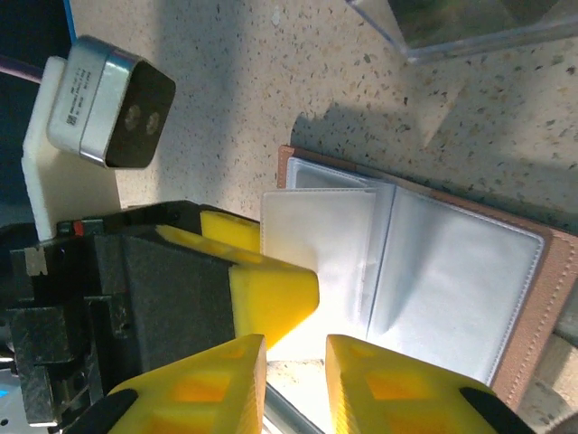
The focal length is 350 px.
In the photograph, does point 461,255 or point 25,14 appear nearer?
point 461,255

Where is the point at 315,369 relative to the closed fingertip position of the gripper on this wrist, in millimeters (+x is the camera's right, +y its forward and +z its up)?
(17, 161, -72)

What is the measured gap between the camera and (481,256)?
0.457 ft

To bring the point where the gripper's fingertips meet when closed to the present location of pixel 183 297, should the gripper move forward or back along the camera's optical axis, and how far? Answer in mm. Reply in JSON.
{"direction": "forward", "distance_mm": 19}

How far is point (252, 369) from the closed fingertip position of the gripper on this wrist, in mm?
25

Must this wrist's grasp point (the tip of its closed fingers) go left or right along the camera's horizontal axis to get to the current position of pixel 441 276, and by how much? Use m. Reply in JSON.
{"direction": "right", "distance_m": 0.065}

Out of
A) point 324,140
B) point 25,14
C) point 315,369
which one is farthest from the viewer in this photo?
point 25,14

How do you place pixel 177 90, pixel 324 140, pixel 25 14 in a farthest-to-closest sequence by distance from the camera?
pixel 25 14, pixel 177 90, pixel 324 140

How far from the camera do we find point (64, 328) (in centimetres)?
11.1

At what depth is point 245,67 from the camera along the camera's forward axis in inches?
9.37

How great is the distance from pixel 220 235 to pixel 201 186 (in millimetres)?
156

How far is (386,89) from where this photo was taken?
0.164 meters

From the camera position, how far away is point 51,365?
11.5cm

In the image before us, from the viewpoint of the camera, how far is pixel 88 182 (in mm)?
154

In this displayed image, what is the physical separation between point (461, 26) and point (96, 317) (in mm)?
170

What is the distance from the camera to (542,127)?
12.3 cm

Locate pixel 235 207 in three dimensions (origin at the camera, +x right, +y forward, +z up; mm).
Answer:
(-45, 287, 11)

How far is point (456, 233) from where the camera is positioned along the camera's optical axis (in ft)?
0.476

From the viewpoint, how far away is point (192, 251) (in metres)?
0.112

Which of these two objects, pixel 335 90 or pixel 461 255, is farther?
pixel 335 90

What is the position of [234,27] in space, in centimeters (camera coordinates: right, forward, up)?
(-3.8, 23.7, 13.0)

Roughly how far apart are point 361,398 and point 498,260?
102 mm

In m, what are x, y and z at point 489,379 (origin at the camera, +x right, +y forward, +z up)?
(0.085, 0.150, -0.068)

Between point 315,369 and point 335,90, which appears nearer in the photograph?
point 335,90

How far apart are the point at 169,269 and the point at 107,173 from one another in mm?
81

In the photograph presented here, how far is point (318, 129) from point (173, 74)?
18.3cm

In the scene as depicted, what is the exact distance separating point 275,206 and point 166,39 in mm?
248
